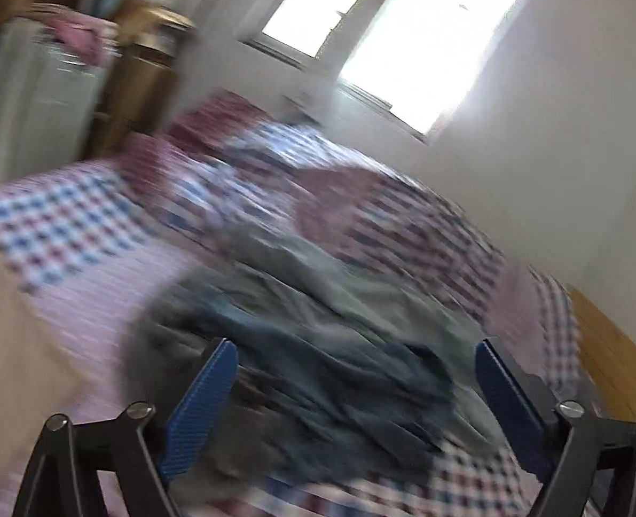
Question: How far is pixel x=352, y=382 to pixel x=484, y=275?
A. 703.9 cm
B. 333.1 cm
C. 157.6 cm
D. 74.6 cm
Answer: D.

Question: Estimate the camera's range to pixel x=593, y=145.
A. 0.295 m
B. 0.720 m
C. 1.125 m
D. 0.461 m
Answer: C.

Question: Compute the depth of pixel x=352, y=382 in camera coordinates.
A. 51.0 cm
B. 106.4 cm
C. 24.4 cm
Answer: A.

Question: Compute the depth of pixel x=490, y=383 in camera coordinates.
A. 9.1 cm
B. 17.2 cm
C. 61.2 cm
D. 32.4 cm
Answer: A.

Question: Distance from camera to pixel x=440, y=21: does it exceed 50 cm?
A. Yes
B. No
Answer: A.

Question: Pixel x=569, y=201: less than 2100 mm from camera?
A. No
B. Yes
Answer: B.

